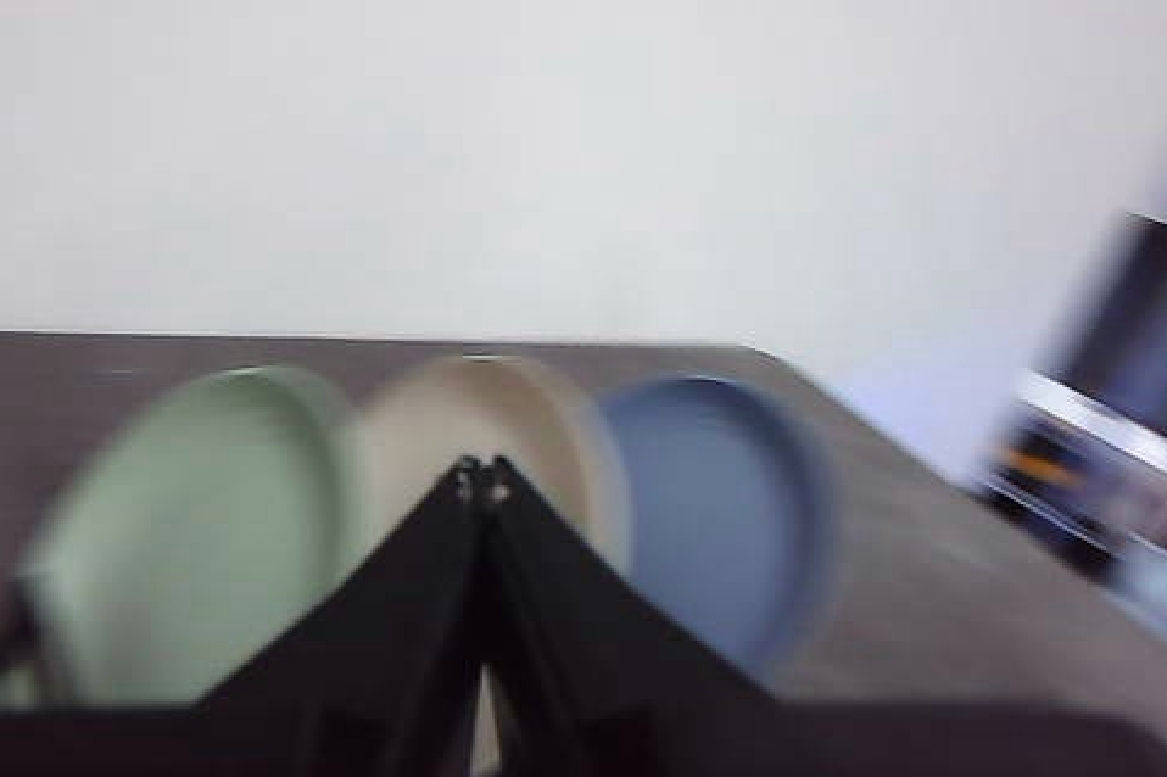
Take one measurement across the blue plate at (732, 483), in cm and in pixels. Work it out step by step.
Actual size ≈ 11.1 cm
Edges: (634, 540), (834, 506)
Size in pixels = √((834 − 634)² + (540 − 506)²) = 203 px
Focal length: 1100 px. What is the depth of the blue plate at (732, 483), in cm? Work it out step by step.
Depth = focal length × actual size ÷ size in pixels = 1100 × 11.1 ÷ 203 = 60.1 cm
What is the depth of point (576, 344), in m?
1.055
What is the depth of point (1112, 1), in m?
1.170
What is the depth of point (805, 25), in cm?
99.5
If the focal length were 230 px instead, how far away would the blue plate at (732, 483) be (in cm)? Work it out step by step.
Depth = focal length × actual size ÷ size in pixels = 230 × 11.1 ÷ 203 = 12.6 cm
